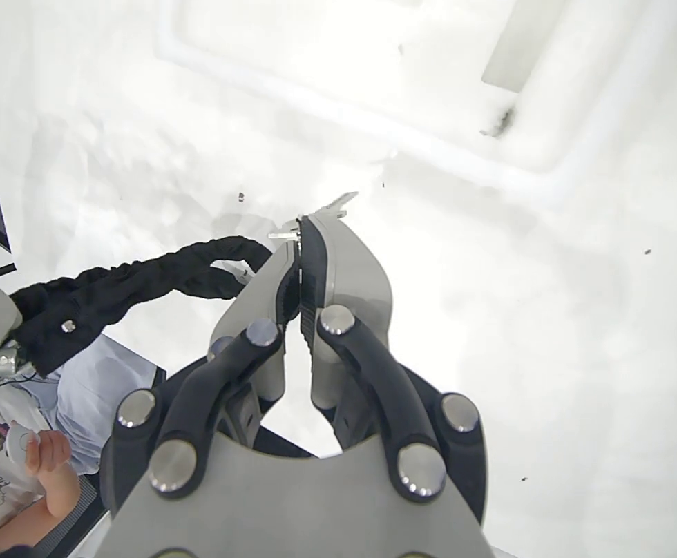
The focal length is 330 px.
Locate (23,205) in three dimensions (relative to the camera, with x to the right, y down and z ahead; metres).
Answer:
(-0.475, -0.106, 0.431)

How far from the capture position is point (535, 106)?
174 millimetres

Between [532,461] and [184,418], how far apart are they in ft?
1.141

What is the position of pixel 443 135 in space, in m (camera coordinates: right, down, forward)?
(0.063, -0.087, 0.195)

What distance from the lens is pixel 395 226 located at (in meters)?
0.264

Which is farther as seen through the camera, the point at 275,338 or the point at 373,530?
the point at 275,338

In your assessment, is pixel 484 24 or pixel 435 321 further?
pixel 435 321

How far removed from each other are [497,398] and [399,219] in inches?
6.93

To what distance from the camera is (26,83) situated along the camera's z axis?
1.085 feet

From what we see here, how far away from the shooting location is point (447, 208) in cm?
24.5

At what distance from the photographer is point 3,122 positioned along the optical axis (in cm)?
37.5

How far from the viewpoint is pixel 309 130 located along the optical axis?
252 millimetres

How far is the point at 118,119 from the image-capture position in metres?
0.308

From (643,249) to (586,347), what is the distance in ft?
0.265

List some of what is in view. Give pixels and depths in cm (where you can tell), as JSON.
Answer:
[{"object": "small metal key", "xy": [340, 201]}, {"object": "tray", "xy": [320, 89], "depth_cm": 20.3}]

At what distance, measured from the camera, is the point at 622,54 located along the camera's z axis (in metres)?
0.150

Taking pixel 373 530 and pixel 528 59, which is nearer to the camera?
pixel 373 530

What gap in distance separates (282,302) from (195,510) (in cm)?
5.7
